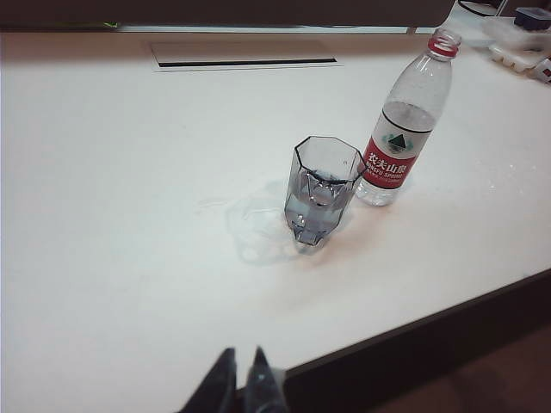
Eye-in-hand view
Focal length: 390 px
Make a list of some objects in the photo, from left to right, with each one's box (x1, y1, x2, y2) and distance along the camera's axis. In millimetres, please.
- clear drinking glass: [285, 136, 366, 245], 457 mm
- clear plastic water bottle: [356, 28, 461, 206], 440 mm
- clear plastic container: [482, 17, 551, 51], 998 mm

